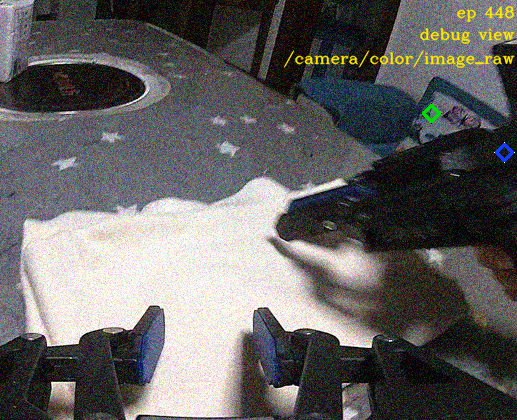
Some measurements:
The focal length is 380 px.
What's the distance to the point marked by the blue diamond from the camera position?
About 16.1 centimetres

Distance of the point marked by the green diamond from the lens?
About 152.9 centimetres

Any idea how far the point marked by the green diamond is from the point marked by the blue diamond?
About 157.5 centimetres

